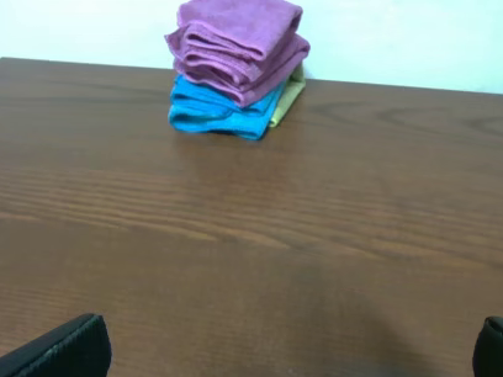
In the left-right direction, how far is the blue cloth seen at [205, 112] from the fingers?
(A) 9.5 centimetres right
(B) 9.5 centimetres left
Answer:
(B) 9.5 centimetres left
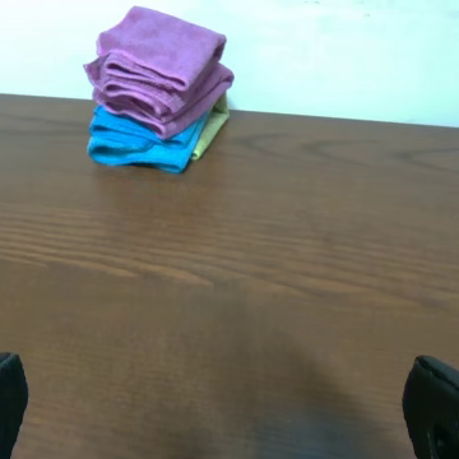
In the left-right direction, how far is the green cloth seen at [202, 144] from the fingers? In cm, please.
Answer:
1.2 centimetres left
